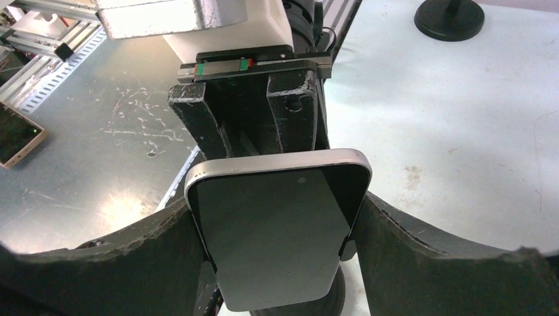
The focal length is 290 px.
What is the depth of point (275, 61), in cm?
13.5
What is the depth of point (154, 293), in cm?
8.3
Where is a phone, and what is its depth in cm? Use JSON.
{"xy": [274, 203], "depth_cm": 10.9}
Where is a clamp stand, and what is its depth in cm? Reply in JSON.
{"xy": [449, 20], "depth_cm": 49.2}
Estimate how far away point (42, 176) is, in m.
0.435
